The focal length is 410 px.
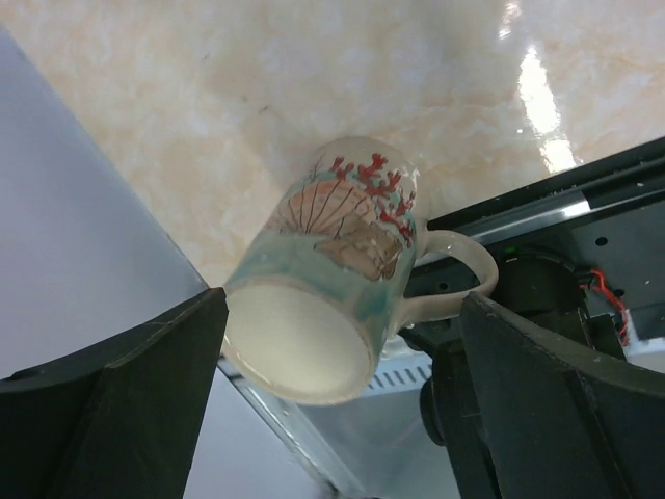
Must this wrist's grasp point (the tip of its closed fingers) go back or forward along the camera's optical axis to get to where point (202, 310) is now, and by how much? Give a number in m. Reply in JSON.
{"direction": "back", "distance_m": 0.023}

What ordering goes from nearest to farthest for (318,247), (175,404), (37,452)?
(37,452) → (175,404) → (318,247)

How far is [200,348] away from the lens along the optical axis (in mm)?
124

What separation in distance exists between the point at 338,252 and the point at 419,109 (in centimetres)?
11.7

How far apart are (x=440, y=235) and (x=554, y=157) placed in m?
0.078

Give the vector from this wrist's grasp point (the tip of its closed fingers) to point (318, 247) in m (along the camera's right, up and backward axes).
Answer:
(-0.009, 0.020, -0.020)

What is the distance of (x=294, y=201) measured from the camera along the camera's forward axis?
0.203 m

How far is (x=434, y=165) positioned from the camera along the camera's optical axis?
0.829 ft

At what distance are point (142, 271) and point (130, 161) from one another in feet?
0.389

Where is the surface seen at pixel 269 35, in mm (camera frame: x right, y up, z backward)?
(-40, 126, -237)

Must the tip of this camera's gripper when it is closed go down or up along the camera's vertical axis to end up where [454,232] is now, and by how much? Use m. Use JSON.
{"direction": "up", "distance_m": 0.030}

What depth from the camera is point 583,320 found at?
0.174 meters

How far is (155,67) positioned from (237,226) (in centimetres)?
12.3

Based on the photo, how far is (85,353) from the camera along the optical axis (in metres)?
0.089

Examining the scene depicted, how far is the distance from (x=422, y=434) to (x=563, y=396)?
35.8 centimetres

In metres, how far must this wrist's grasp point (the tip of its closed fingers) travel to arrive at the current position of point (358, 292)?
0.016

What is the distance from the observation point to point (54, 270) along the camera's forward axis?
0.323m

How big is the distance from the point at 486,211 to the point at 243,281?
17.1 cm

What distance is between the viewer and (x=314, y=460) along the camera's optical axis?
1.571ft

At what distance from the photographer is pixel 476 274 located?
27.3 cm

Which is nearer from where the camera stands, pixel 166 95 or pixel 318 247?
pixel 318 247

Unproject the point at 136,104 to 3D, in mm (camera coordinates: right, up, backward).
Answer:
(-143, 104, -286)

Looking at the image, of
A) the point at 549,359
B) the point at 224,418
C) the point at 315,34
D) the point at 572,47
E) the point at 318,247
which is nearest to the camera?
the point at 549,359

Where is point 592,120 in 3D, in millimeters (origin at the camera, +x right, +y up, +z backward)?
(137, 70, -216)

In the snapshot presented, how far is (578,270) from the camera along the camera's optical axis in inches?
10.16

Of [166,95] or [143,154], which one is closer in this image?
[166,95]

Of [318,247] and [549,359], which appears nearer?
[549,359]
